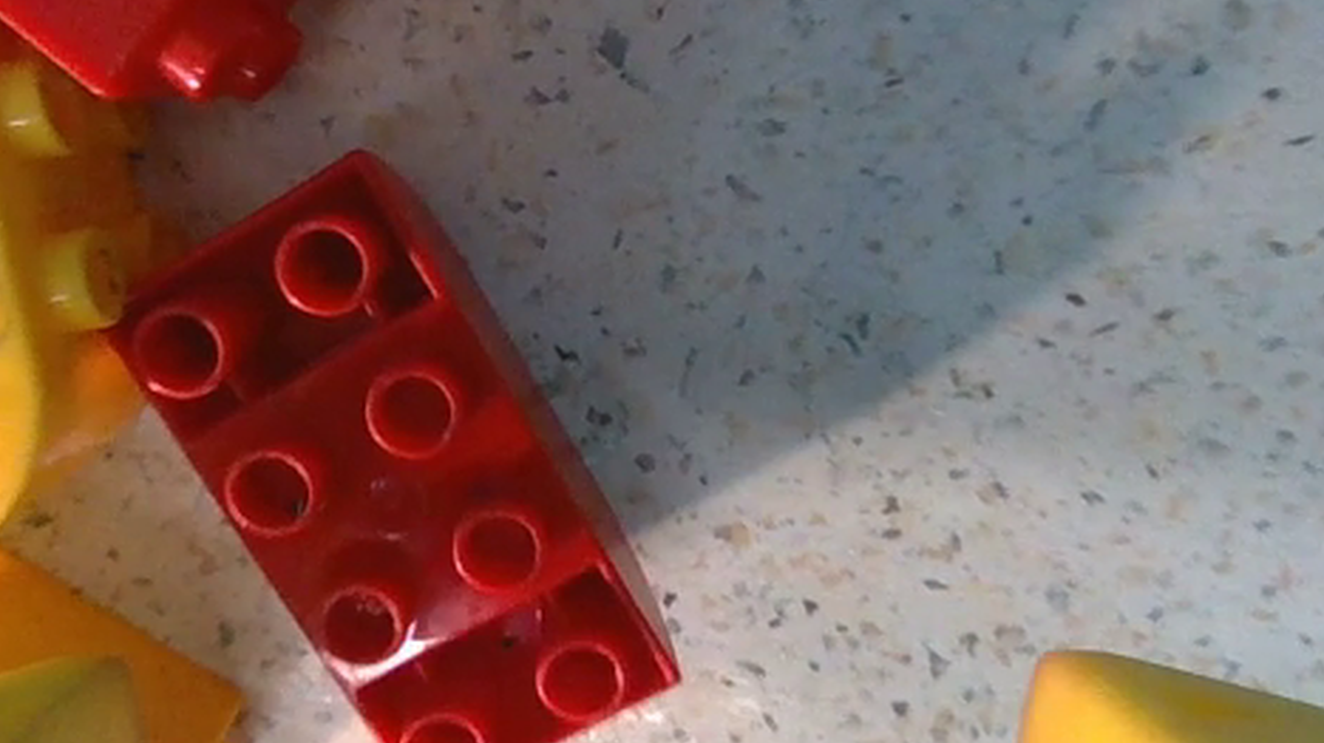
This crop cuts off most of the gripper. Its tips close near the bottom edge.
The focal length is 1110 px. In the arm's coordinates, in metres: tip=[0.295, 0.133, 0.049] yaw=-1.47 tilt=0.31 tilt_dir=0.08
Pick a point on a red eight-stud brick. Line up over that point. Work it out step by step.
Red eight-stud brick: pixel (395, 475)
Spot straight below the gripper: (577, 620)
Error right in the picture ≈ -0.018 m
Error up in the picture ≈ 0.015 m
Picture right, in the arm's axes = (cos(yaw), sin(yaw)) = (cos(-1.47), sin(-1.47)) = (0.101, -0.995)
Picture up, in the arm's axes = (-sin(yaw), cos(yaw)) = (0.995, 0.101)
Move = error right · picture right + error up · picture up = -0.018 · (0.101, -0.995) + 0.015 · (0.995, 0.101) = (0.013, 0.019) m
Target = tip + move = (0.295, 0.133) + (0.013, 0.019) = (0.308, 0.152) m
Length of the move = √(0.013² + 0.019²) = 0.023 m
Lined up to begin with (within 0.02 m)? 0.023 ≥ 0.02, so no
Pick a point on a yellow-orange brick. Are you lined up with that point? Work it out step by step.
Yellow-orange brick: pixel (77, 630)
Spot straight below the gripper: (577, 620)
Error right in the picture ≈ -0.057 m
Error up in the picture ≈ -0.008 m
Picture right, in the arm's axes = (cos(yaw), sin(yaw)) = (cos(-1.47), sin(-1.47)) = (0.101, -0.995)
Picture up, in the arm's axes = (-sin(yaw), cos(yaw)) = (0.995, 0.101)
Move = error right · picture right + error up · picture up = -0.057 · (0.101, -0.995) + (-0.008) · (0.995, 0.101) = (-0.014, 0.056) m
Target = tip + move = (0.295, 0.133) + (-0.014, 0.056) = (0.281, 0.189) m
Length of the move = √((-0.014)² + 0.056²) = 0.058 m
Lined up (within 0.02 m)? 0.058 ≥ 0.02, so no
